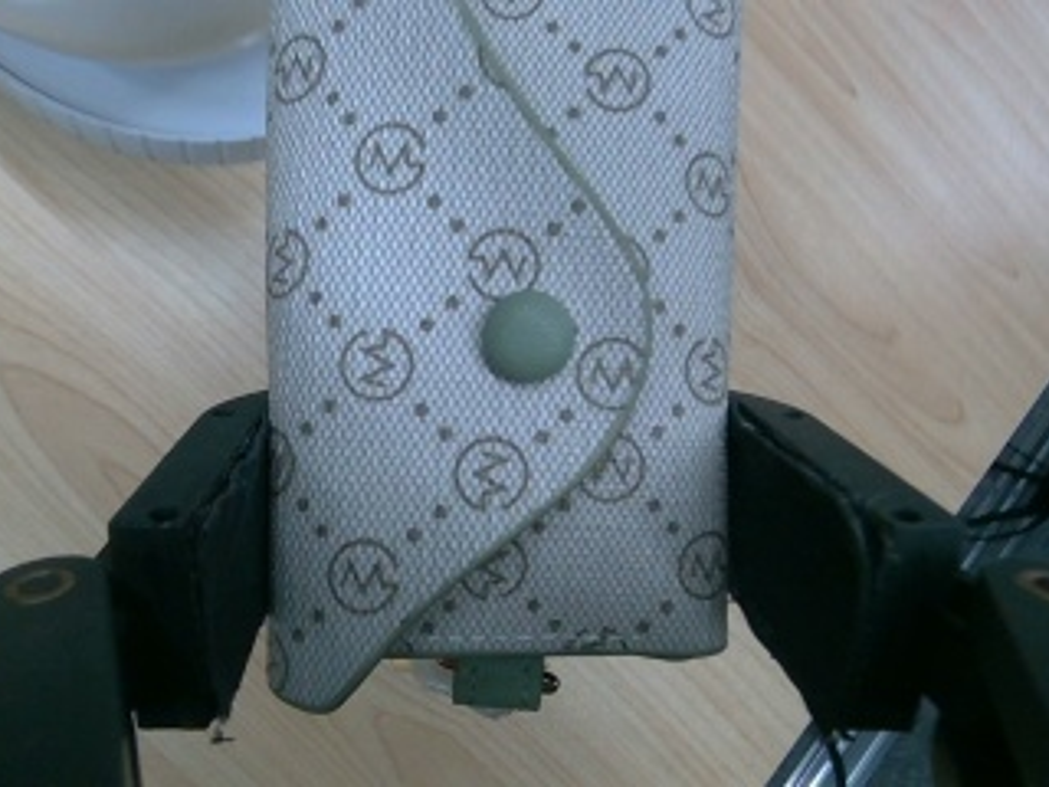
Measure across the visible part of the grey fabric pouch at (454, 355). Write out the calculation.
Physical size ≈ 5.3 cm
Edges: (273, 355), (726, 355)
Size in pixels = 726 - 273 = 453 px
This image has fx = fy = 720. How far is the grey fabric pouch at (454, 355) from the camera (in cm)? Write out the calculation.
Depth = focal length × physical size / size in pixels = 720 × 5.3 / 453 = 8.4 cm
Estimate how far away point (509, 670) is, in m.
0.085
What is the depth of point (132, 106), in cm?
20.0
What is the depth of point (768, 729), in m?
0.239
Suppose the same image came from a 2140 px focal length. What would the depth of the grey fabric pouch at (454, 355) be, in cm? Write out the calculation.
Depth = focal length × physical size / size in pixels = 2140 × 5.3 / 453 = 25.0 cm
